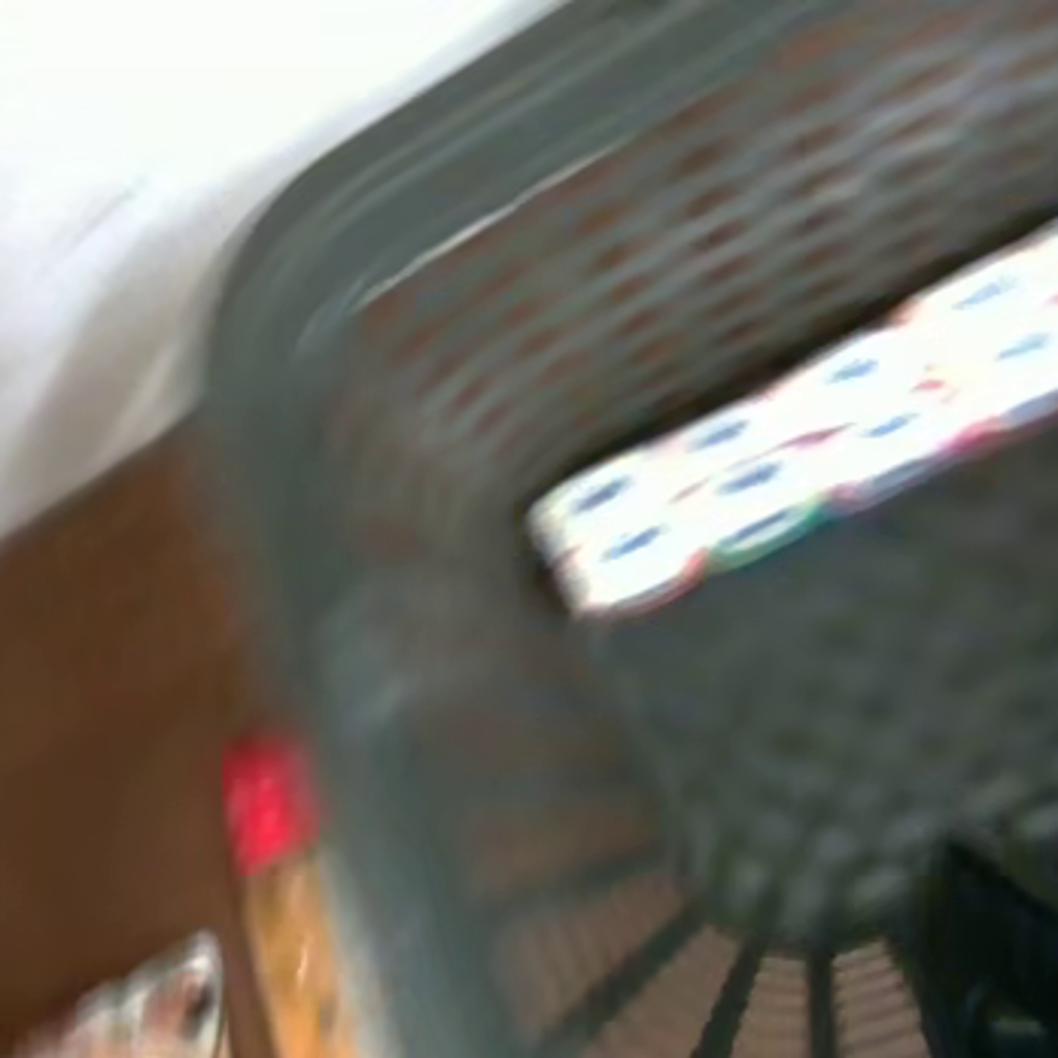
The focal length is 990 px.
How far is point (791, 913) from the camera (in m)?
0.419
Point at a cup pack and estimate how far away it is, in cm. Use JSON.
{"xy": [904, 381], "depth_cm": 39.7}
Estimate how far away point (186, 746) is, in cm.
57.5
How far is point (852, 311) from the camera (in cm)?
41.1
